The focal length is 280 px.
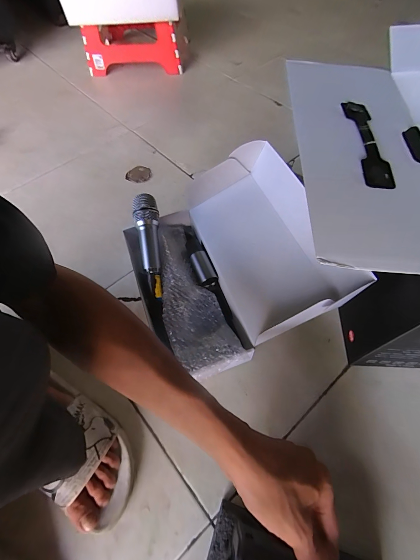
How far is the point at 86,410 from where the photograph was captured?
39.5cm

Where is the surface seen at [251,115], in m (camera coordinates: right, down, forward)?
(0.121, -0.474, 0.798)

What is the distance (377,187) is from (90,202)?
624 millimetres

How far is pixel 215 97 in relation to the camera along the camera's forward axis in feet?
2.846

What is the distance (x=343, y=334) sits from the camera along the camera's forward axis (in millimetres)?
461

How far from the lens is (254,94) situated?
2.707ft

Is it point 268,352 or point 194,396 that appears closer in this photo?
point 194,396

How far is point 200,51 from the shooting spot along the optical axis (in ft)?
3.249

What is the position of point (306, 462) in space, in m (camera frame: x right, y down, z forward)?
(0.086, 0.162, 0.246)

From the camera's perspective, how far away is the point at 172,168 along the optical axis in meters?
0.711

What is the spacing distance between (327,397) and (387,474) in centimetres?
11.4

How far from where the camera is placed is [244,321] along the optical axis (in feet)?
1.442

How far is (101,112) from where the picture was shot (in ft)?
2.772

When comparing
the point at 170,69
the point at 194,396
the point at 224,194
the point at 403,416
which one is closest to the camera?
the point at 194,396

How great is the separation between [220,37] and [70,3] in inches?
20.01

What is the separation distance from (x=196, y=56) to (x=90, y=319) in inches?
44.06

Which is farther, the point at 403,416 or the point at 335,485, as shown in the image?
the point at 403,416

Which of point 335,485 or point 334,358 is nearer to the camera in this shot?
point 335,485

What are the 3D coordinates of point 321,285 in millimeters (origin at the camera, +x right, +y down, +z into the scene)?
(161, 7, 397)

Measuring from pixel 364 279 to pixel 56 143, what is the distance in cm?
85.4

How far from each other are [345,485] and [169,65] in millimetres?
1169

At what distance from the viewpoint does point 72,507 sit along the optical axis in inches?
13.71

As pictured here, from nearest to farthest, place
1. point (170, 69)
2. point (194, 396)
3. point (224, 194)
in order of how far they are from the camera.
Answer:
point (194, 396), point (224, 194), point (170, 69)
